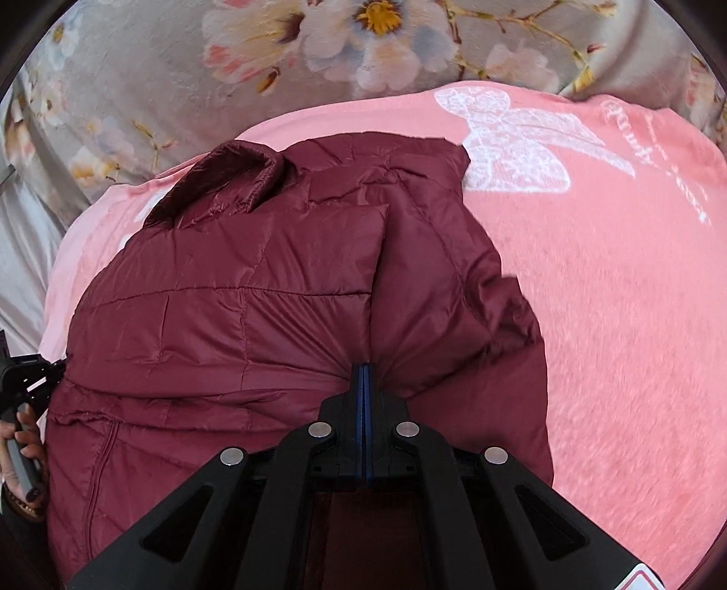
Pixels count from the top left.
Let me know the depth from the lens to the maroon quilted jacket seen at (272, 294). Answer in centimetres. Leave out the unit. 13.7
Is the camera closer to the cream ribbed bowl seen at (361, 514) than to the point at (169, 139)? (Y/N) can't see any cream ribbed bowl
